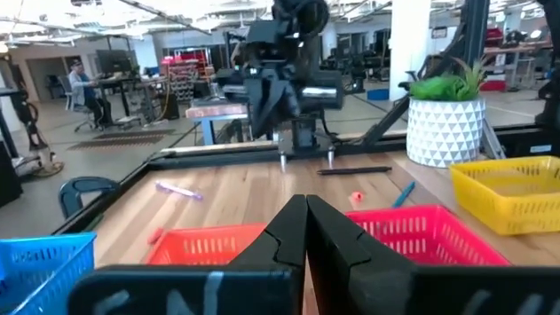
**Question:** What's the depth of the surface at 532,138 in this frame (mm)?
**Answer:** 638 millimeters

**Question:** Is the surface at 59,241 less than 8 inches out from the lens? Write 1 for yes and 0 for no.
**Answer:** 0

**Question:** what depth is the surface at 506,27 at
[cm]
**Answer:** 460.6 centimeters

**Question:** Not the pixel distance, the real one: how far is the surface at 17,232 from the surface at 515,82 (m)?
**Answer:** 6.673 meters

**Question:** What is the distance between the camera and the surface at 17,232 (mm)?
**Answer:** 2108 millimeters

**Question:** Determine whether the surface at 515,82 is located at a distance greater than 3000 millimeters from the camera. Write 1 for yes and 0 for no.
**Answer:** 1

